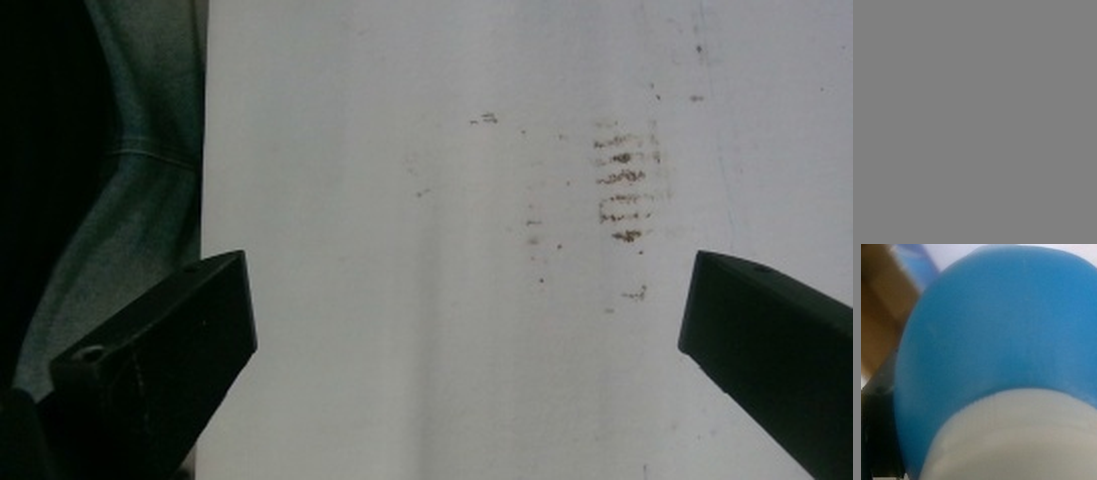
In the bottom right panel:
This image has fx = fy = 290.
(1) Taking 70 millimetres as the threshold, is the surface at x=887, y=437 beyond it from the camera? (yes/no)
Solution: yes
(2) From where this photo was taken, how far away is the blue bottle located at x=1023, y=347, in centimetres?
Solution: Somewhere near 7.7 centimetres.
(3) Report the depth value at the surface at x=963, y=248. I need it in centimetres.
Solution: 38.8 centimetres, roughly.
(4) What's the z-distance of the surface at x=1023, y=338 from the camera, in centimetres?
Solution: Maybe 7.8 centimetres.
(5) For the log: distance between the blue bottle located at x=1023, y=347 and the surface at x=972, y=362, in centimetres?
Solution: roughly 1.4 centimetres
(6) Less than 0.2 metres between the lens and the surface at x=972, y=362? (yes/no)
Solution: yes
